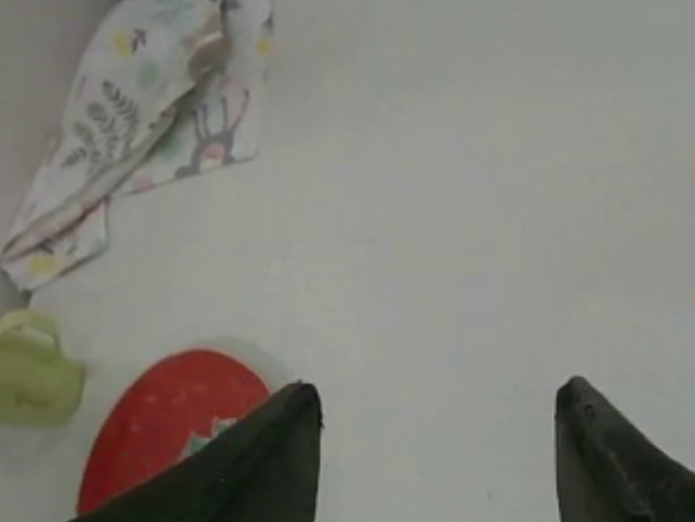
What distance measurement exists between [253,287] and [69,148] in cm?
32.1

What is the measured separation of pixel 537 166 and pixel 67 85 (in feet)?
1.864

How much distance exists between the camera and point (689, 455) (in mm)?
462

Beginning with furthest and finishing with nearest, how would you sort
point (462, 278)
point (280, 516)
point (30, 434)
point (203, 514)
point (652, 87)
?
point (30, 434) > point (462, 278) > point (652, 87) > point (280, 516) > point (203, 514)

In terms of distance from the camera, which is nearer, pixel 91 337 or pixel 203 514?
pixel 203 514

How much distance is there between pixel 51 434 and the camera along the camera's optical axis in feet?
2.623

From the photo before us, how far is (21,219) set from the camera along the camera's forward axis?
35.87 inches

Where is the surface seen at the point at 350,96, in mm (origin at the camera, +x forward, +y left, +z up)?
(710, -4, 128)

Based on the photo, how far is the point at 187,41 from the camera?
0.865m

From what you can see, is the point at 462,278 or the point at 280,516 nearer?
the point at 280,516

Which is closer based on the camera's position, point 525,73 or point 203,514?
point 203,514

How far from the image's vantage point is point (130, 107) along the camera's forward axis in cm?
88.7

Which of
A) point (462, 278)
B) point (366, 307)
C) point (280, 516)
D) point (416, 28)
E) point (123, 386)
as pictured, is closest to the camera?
point (280, 516)

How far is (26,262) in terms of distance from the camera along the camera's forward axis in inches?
35.46

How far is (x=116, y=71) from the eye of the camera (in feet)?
3.027

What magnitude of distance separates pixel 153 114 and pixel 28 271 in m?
0.193

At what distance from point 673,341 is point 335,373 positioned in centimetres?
23.9

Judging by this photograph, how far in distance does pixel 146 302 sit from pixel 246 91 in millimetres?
198

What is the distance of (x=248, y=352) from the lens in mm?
684

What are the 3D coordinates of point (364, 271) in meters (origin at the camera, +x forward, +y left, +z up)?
(0.640, -0.013, -0.007)

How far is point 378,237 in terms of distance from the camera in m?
0.642

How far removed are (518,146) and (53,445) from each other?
474mm

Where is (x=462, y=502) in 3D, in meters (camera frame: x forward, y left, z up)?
(0.538, -0.070, -0.147)
